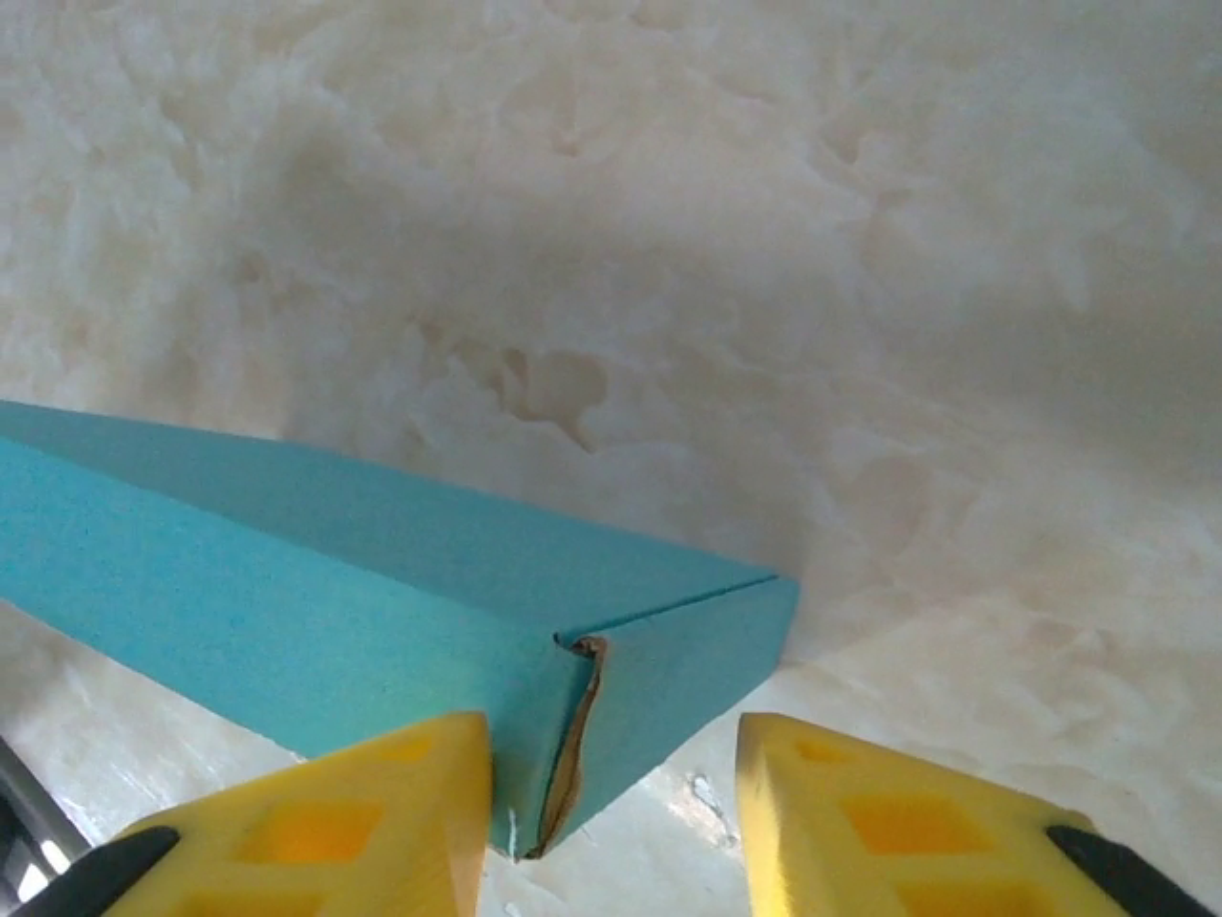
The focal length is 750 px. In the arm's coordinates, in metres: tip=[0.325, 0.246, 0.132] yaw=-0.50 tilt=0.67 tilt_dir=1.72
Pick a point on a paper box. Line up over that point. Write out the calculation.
Paper box: pixel (325, 597)
Going straight down, the gripper lands at: (808, 622)
Error right in the image ≈ -0.049 m
Error up in the image ≈ 0.018 m
Image right, in the arm's axes = (cos(yaw), sin(yaw)) = (cos(-0.50), sin(-0.50)) = (0.878, -0.479)
Image up, in the arm's axes = (-sin(yaw), cos(yaw)) = (0.479, 0.878)
Move = error right × image right + error up × image up = -0.049 × (0.878, -0.479) + 0.018 × (0.479, 0.878) = (-0.034, 0.039) m
Target = tip + move = (0.325, 0.246) + (-0.034, 0.039) = (0.291, 0.285) m
Length of the move = √((-0.034)² + 0.039²) = 0.052 m
Lined up before the move (within 0.02 m)? 0.052 ≥ 0.02, so no
